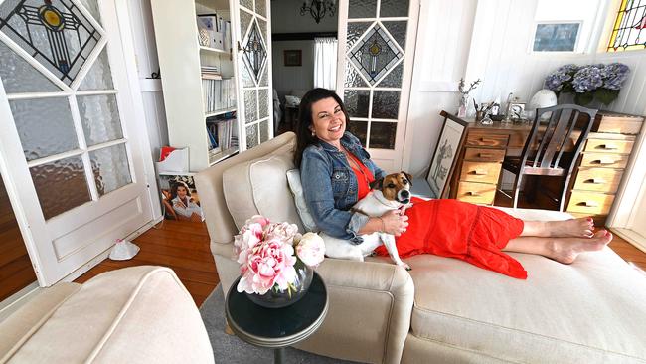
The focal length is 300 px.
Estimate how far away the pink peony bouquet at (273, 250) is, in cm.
77.1
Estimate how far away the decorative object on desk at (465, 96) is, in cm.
271.3
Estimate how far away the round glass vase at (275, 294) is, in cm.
82.1
